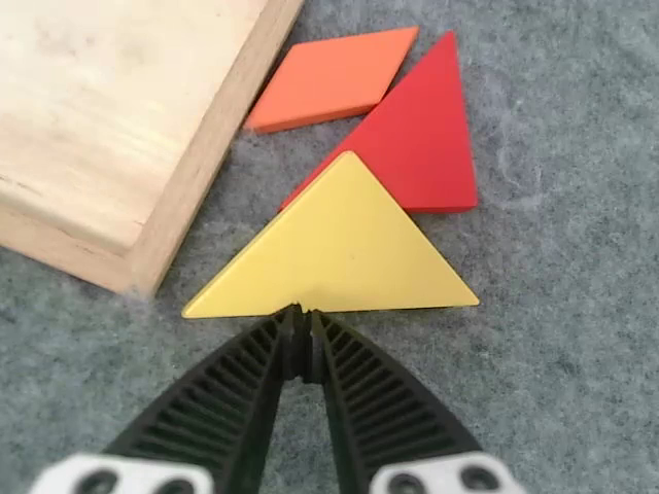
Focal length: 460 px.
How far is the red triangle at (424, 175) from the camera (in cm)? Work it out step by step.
Real size ≈ 4.6 cm
Endpoints: (365, 118), (462, 211)
Size in pixels = √((462 − 365)² + (211 − 118)²) = 134 px
Distance from the camera = focal length × real size / size in pixels = 460 × 4.6 / 134 = 15.8 cm
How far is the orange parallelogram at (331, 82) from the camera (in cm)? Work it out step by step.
Real size ≈ 2.7 cm
Endpoints: (323, 39), (339, 118)
Size in pixels = √((339 − 323)² + (118 − 39)²) = 81 px
Distance from the camera = focal length × real size / size in pixels = 460 × 2.7 / 81 = 15.3 cm
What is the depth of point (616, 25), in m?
0.209
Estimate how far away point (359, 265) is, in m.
0.144
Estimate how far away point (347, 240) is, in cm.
14.2
